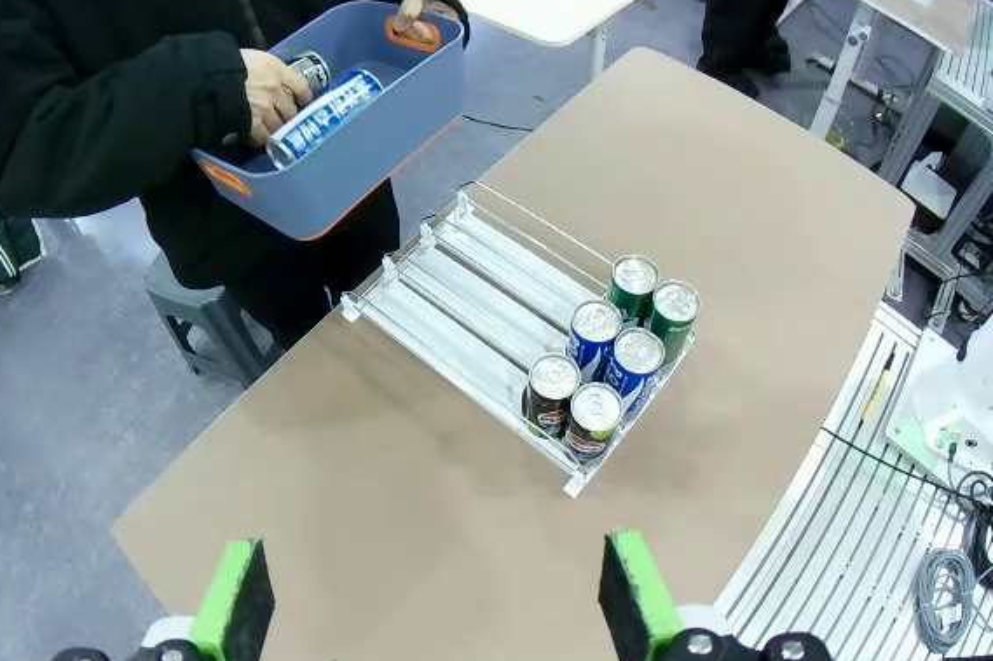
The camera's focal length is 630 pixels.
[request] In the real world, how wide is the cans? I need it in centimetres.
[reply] Probably around 4.9cm.
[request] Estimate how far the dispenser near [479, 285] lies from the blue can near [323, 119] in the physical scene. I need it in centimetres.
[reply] About 32.2cm, straight-line.
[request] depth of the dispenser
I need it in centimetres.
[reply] Its depth is about 81.6cm.
